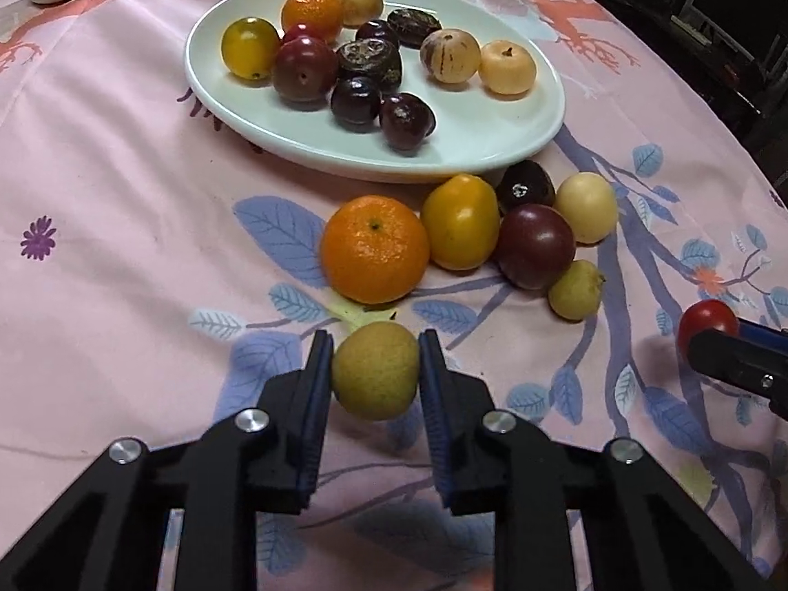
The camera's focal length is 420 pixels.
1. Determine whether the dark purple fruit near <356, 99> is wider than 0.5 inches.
yes
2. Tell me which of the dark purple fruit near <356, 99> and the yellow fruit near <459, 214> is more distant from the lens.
the dark purple fruit
